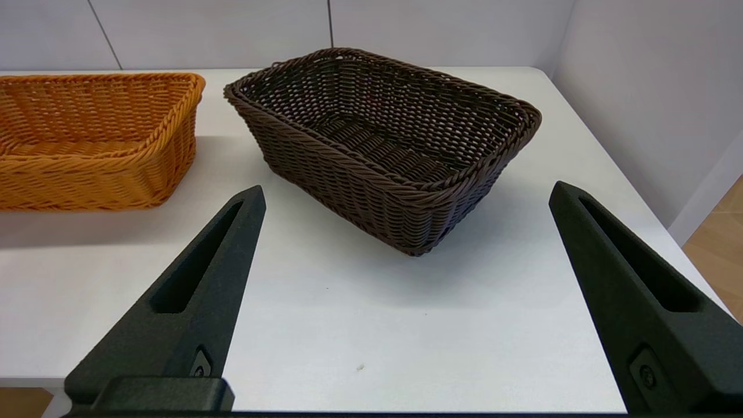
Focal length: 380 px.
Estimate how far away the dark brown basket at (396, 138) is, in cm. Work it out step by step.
True size ≈ 21.1 cm
Opposite edges: (321, 202), (409, 64)
Size in pixels = √((409 - 321)² + (202 - 64)²) = 164 px
Depth = focal length · true size / size in pixels = 380 · 21.1 / 164 = 48.9 cm
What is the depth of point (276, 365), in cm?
31.0
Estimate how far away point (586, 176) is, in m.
0.497
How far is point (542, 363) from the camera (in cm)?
30.7
